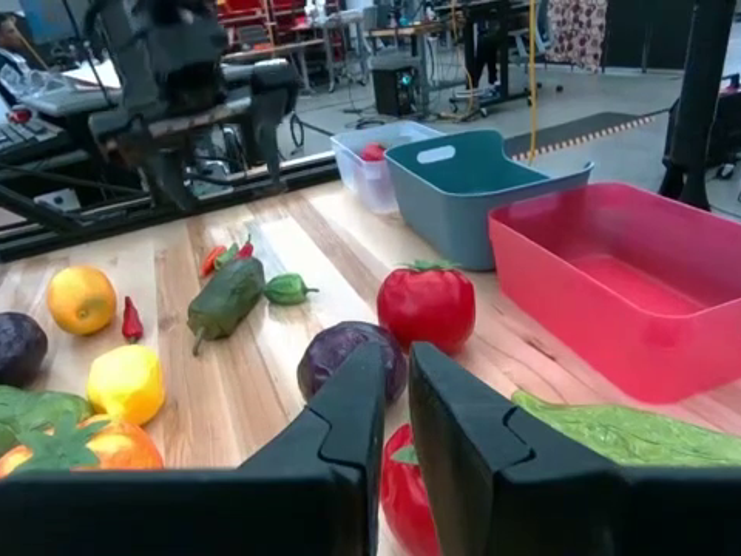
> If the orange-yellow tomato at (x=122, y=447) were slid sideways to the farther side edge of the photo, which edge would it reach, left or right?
right
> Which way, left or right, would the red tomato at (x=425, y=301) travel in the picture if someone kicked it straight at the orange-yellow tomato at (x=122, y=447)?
left
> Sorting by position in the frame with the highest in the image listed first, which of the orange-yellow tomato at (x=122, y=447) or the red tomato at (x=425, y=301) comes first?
the red tomato
